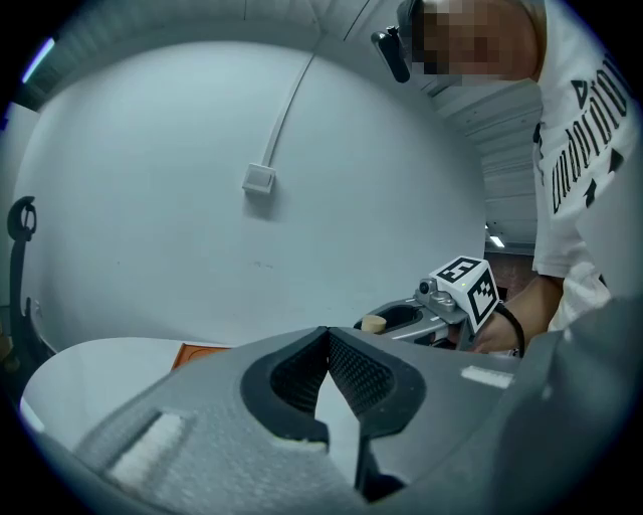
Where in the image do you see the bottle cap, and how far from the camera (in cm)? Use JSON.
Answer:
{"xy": [373, 323], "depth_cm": 16.7}

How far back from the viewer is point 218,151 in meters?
0.407

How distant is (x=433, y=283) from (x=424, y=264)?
0.717m

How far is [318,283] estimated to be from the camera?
0.565 metres

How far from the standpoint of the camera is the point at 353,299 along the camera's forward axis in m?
0.621

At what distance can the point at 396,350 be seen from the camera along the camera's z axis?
6.7 cm

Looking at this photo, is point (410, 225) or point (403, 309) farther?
point (410, 225)

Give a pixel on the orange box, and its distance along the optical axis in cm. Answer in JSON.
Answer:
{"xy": [199, 353], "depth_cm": 30.4}

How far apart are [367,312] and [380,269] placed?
20.6 centimetres

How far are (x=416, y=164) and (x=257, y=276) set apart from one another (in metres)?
0.970

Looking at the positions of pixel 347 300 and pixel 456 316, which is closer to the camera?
pixel 456 316

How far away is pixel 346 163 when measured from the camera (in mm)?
562

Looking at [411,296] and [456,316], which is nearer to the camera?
[456,316]

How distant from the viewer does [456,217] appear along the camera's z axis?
0.881 m

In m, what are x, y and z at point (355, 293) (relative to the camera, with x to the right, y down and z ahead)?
(0.135, 0.160, 0.622)

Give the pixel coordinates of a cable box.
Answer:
(259, 179)

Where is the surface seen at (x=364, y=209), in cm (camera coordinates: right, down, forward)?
(17.0, -19.0, 60.4)

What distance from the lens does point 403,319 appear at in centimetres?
20.4

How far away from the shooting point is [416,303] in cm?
20.0

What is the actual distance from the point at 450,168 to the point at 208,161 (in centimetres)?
144.3
